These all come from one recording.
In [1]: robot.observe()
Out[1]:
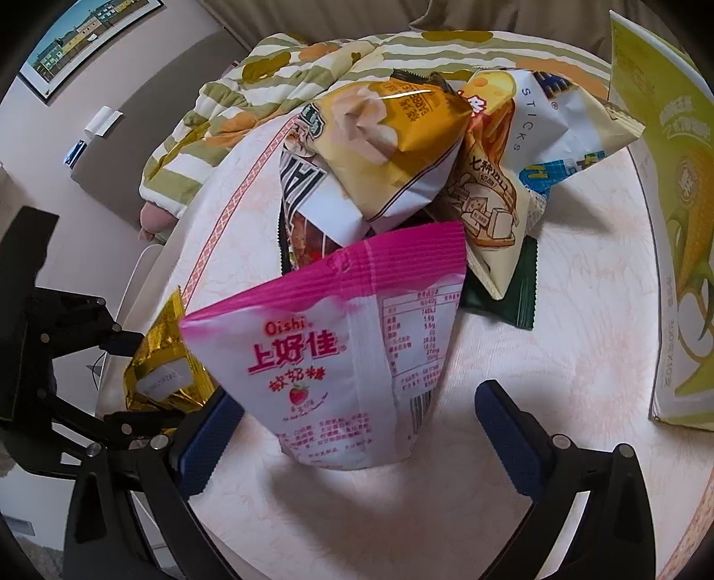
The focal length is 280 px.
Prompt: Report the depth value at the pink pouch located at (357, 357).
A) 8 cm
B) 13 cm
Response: A

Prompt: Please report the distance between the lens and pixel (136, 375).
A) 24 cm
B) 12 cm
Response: B

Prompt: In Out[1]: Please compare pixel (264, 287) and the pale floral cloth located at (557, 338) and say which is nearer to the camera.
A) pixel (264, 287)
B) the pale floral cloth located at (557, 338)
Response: A

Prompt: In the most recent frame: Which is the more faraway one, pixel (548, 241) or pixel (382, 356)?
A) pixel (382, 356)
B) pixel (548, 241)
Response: B

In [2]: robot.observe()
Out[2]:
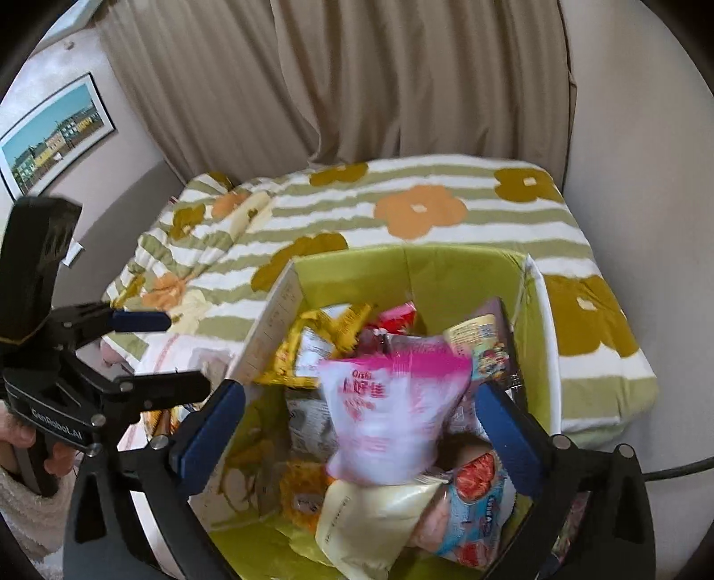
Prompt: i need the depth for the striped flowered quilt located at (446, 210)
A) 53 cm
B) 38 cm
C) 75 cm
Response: C

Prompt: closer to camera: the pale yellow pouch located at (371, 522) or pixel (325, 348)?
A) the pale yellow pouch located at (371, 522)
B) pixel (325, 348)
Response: A

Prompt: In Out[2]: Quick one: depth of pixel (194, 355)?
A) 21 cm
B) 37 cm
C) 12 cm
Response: B

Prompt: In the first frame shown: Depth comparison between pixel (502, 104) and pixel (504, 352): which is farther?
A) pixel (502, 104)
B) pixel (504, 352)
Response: B

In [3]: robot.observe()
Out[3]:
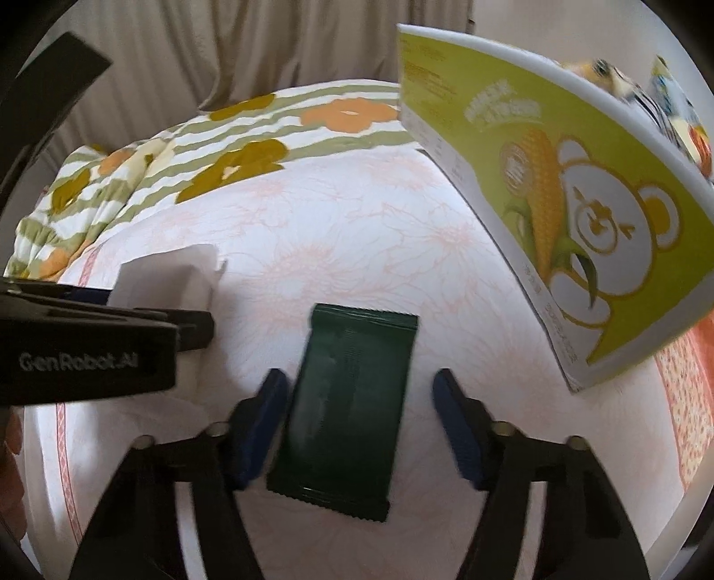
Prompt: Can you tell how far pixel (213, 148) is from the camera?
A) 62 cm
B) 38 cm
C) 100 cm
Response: A

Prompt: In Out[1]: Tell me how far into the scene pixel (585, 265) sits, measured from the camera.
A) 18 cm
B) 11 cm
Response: B

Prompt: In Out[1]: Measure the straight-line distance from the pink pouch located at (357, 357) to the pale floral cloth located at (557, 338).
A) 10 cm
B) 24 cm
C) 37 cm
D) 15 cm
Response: A

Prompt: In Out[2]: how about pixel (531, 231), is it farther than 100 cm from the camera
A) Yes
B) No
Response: B

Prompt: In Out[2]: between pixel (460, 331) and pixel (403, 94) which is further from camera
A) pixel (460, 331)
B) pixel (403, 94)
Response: B

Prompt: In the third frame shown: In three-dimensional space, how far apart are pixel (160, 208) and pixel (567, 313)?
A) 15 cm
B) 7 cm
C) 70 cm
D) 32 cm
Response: C

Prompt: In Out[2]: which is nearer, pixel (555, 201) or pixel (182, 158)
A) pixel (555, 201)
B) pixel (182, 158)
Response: A

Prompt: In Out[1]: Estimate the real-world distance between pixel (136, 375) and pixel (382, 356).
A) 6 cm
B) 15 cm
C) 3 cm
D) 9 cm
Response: B

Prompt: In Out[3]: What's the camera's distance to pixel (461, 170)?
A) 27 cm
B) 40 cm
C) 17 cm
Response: C

